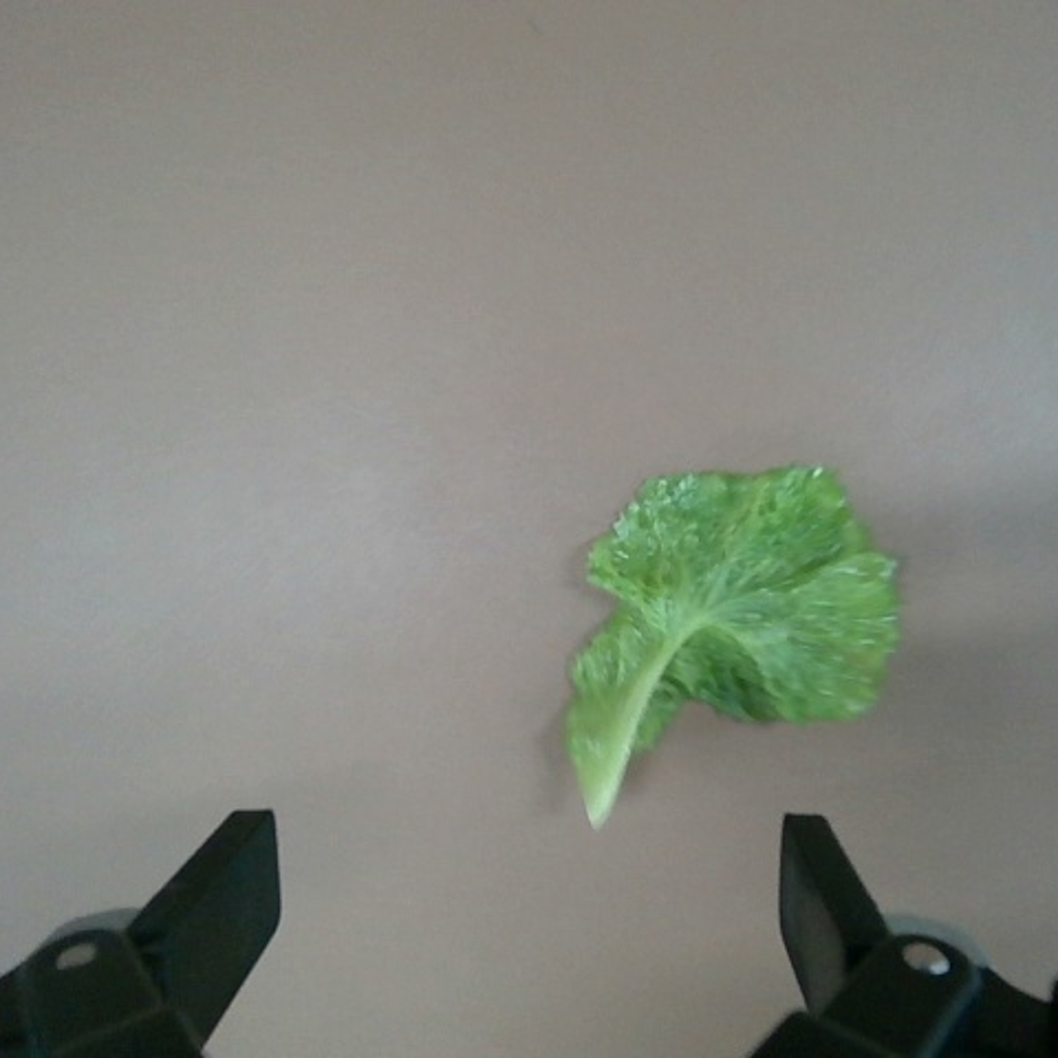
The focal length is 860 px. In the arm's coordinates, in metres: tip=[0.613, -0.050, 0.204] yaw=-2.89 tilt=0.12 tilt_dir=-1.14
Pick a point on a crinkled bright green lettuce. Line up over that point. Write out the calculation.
Crinkled bright green lettuce: at (748, 583)
Where the gripper would land: (570, 693)
Gap right in the picture: about 0.076 m
Gap up in the picture: about 0.048 m
Picture right, in the arm's axes = (cos(yaw), sin(yaw)) = (cos(-2.89), sin(-2.89)) = (-0.969, -0.249)
Picture up, in the arm's axes = (-sin(yaw), cos(yaw)) = (0.249, -0.969)
Move = gap right * picture right + gap up * picture up = 0.076 * (-0.969, -0.249) + 0.048 * (0.249, -0.969) = (-0.062, -0.065) m
New position = tip + move = (0.613, -0.050) + (-0.062, -0.065) = (0.551, -0.115) m
Distance to move = sqrt((-0.062)^2 + (-0.065)^2) = 0.090 m
Lined up already (within 0.02 m)? 0.090 >= 0.02, so no
